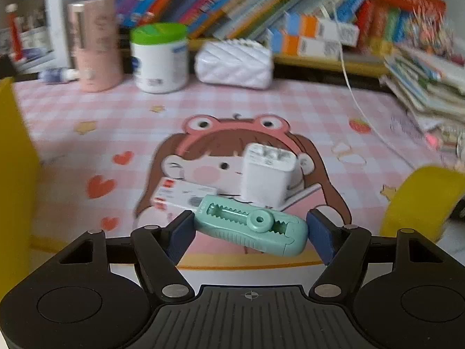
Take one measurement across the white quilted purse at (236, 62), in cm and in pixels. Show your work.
Real size ≈ 12.5 cm
Endpoints: (195, 58), (273, 67)
Apparent size = √((273 - 195)² + (67 - 58)²) = 79 px
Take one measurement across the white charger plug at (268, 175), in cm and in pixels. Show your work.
Real size ≈ 4.3 cm
Endpoints: (242, 168), (290, 182)
Apparent size = √((290 - 242)² + (182 - 168)²) = 50 px
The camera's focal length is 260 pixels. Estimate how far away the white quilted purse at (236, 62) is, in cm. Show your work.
Distance = focal length · real size / apparent size = 260 · 12.5 / 79 = 41.1 cm
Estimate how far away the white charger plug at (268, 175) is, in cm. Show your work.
Distance = focal length · real size / apparent size = 260 · 4.3 / 50 = 22.4 cm
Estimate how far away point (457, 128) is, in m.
0.332
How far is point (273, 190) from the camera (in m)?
0.228
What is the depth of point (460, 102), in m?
0.303
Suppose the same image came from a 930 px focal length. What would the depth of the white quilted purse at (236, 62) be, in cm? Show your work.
Distance = focal length · real size / apparent size = 930 · 12.5 / 79 = 147.2 cm
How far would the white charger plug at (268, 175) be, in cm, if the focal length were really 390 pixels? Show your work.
Distance = focal length · real size / apparent size = 390 · 4.3 / 50 = 33.5 cm
